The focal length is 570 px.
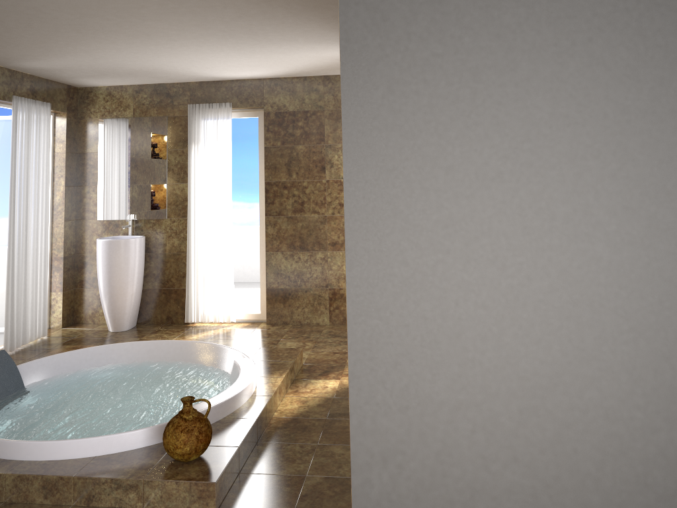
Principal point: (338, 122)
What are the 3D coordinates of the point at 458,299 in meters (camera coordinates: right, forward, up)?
(0.39, 1.85, -0.57)

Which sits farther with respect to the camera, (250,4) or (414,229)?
(250,4)

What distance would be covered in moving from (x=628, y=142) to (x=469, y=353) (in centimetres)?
84

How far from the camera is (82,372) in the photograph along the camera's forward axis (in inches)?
162

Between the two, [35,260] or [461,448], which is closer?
[461,448]

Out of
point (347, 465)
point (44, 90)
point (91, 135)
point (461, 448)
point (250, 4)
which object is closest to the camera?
point (461, 448)

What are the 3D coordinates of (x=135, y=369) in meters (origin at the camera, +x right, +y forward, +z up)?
(-1.48, 4.17, -1.80)

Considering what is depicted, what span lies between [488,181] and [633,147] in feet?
1.52

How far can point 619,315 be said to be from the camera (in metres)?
1.78

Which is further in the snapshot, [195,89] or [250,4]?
[195,89]

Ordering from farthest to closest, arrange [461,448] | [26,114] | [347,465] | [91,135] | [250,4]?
1. [91,135]
2. [26,114]
3. [250,4]
4. [347,465]
5. [461,448]

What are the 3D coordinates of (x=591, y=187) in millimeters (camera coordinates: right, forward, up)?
(808, 1826, -208)

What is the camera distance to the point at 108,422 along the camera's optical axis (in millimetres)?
3259

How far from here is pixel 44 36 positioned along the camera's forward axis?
161 inches

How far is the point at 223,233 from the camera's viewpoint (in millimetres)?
5824

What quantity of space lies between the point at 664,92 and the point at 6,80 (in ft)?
17.1

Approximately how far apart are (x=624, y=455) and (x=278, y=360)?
2848mm

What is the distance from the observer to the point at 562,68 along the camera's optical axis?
187cm

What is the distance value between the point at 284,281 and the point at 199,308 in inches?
36.2

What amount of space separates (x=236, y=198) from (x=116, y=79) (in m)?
15.2

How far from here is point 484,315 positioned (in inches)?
72.0

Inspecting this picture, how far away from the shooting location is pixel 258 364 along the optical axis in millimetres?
4084

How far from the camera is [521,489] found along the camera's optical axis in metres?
1.77
